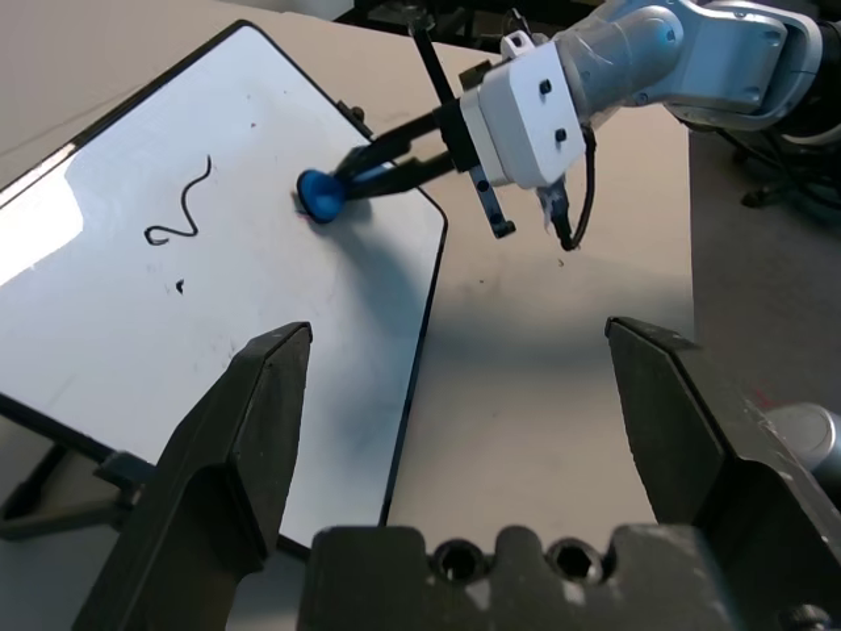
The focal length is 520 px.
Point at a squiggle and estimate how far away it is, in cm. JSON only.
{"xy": [183, 203], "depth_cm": 10.7}
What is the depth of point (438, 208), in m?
0.19
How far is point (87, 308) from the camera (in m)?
0.09
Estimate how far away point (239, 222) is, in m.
0.12
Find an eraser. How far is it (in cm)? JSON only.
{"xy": [317, 193], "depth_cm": 13.6}
